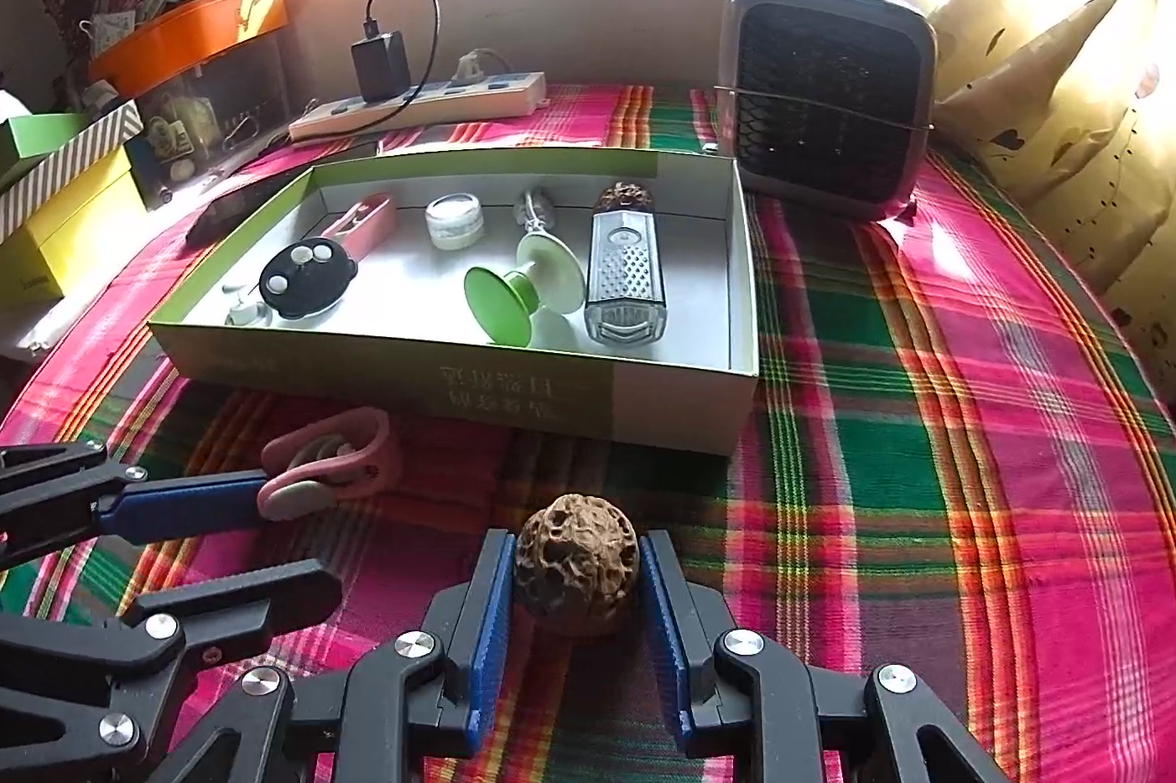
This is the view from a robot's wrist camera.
Quick check: width of the small metal grater at pixel 627,272?
1) 0.047 m 2) 0.014 m 3) 0.026 m 4) 0.008 m
3
Length of the straight line joining the shallow green-edged cardboard box at pixel 491,382 and the small dark heater at pixel 826,97?
1) 0.217 m 2) 0.138 m
1
What is the distance between the camera and the power strip at pixel 425,101?
1) 0.190 m 2) 0.094 m 3) 0.383 m 4) 0.046 m
3
